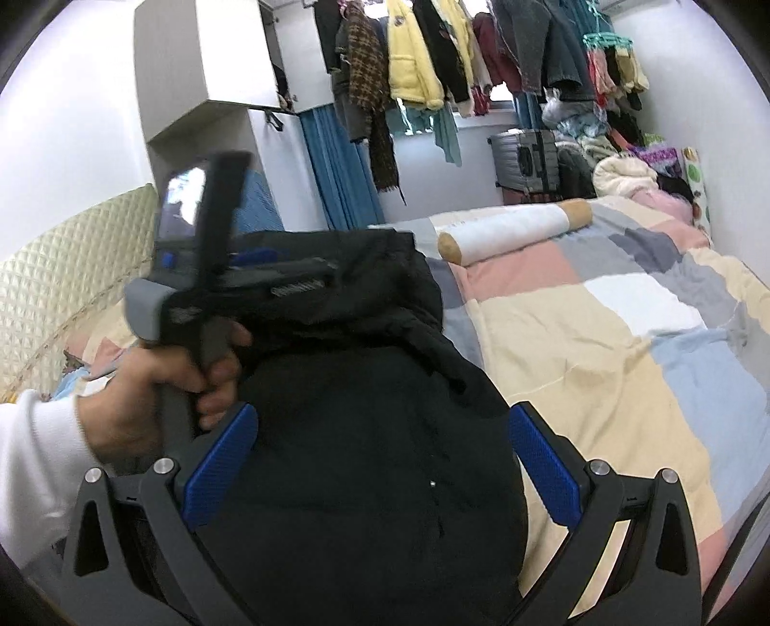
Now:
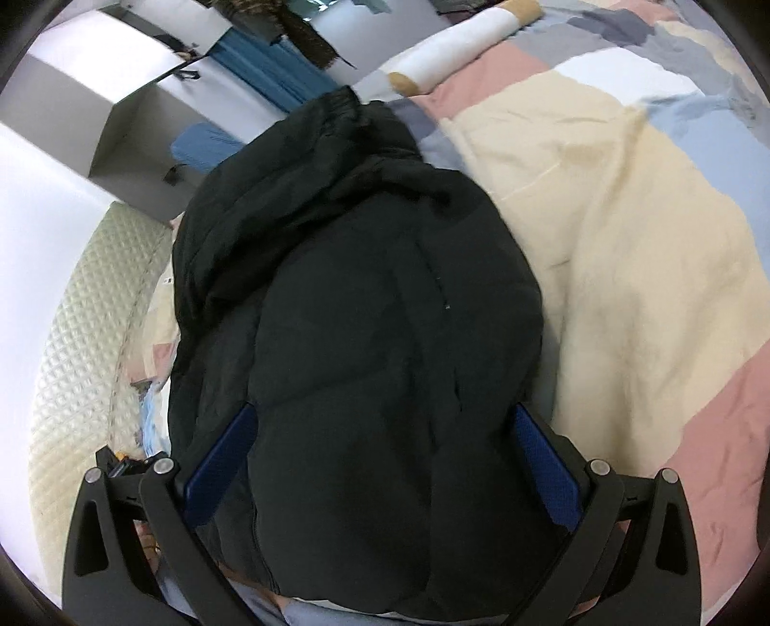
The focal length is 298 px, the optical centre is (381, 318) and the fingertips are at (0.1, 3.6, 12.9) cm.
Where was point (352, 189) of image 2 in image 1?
[376, 333]
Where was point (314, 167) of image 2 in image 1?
[351, 293]
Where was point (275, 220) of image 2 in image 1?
[289, 320]
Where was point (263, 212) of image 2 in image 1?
[287, 306]
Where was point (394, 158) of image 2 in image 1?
[422, 322]
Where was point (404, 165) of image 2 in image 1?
[433, 337]
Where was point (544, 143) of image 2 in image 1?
[553, 355]
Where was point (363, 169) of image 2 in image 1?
[395, 320]
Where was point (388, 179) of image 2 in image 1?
[412, 341]
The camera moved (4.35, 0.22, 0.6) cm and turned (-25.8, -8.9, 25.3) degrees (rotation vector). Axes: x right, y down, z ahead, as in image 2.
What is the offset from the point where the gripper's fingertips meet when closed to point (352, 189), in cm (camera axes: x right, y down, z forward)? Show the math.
Same point in image 1: (376, 333)
Lens distortion: small
Corrected for the turn = (376, 333) rotated by (25.8, 8.9, -25.3) degrees = (399, 186)
Parallax in x = 399 - 352 = 47 px
Pixels from centre = 399 - 381 = 18 px
Depth = (focal length × move right - pixels from centre × move ahead) / parallax = (298 × 4.35 - 18 × 0.6) / 47 = (1296.3 - 10.8) / 47 = 1285.5 / 47 = 27.4 cm
Right of the camera ≈ -2.8 cm
Down from the camera ≈ -12.7 cm
Offset = (right, down, depth) - fingertips = (-2.8, -12.7, 27.4) - (0.1, 3.6, 12.9) = (-2.9, -16.3, 14.5) cm
If I closed now, would that point be between the fingertips? no
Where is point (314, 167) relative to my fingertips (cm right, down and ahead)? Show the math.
Same point in image 1: (351, 293)
Lens distortion: too large to triangulate
Estimated depth ≈ 28.3 cm
Right of the camera ≈ -7.1 cm
Down from the camera ≈ -16.1 cm
Offset = (right, down, depth) - fingertips = (-7.1, -16.1, 28.3) - (0.1, 3.6, 12.9) = (-7.2, -19.7, 15.4) cm
If I closed now, would that point be between the fingertips? no
